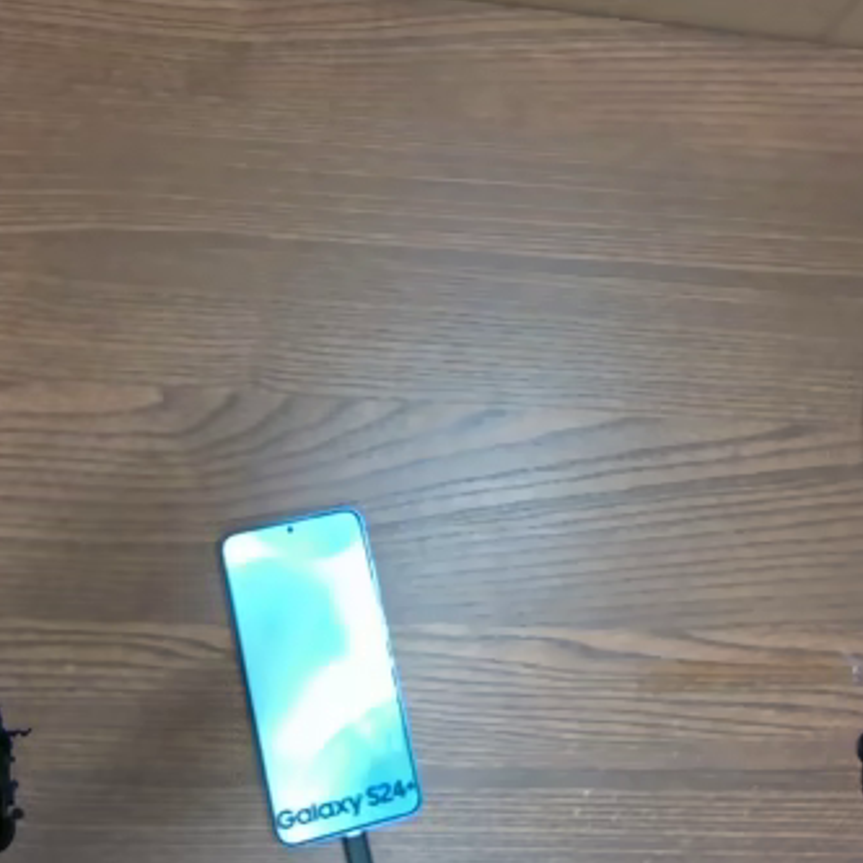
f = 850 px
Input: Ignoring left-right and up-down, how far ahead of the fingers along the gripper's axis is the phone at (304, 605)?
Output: 10.9 inches more.
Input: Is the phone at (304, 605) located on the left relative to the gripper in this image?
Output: yes
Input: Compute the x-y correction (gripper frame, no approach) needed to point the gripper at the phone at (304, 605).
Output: The gripper should go 2.2 inches left and 7.8 inches down.
